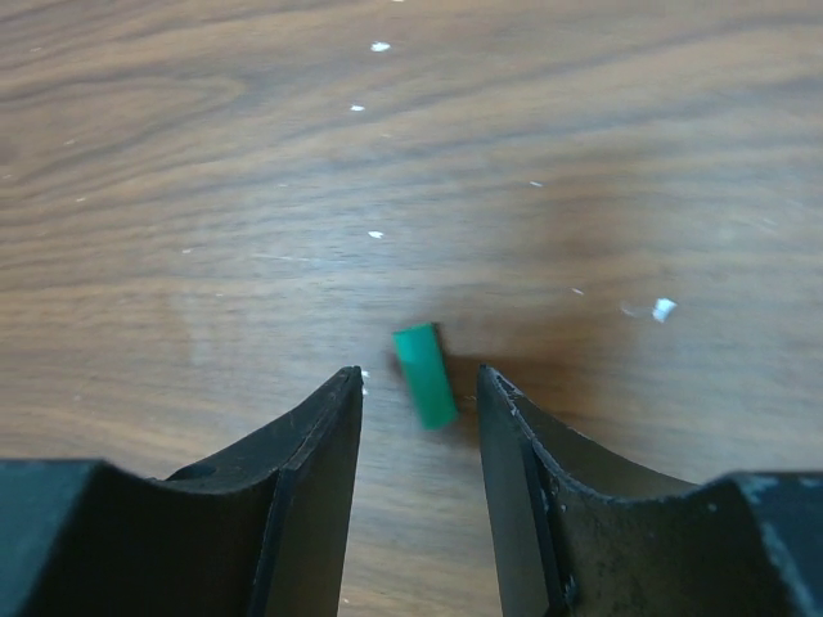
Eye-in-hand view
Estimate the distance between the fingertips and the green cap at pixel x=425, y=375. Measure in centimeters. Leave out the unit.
0.6

